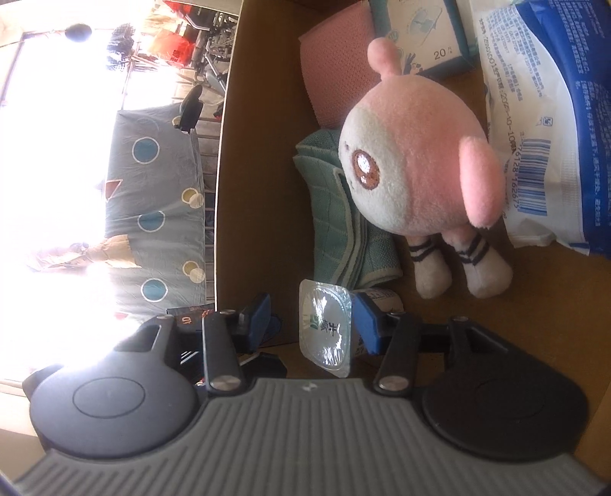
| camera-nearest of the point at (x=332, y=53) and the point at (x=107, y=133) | the point at (x=332, y=53) |
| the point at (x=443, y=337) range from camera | 0.08 m |
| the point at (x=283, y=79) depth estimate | 0.23 m |
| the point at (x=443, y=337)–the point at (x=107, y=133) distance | 2.76 m |
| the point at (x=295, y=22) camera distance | 0.23 m |
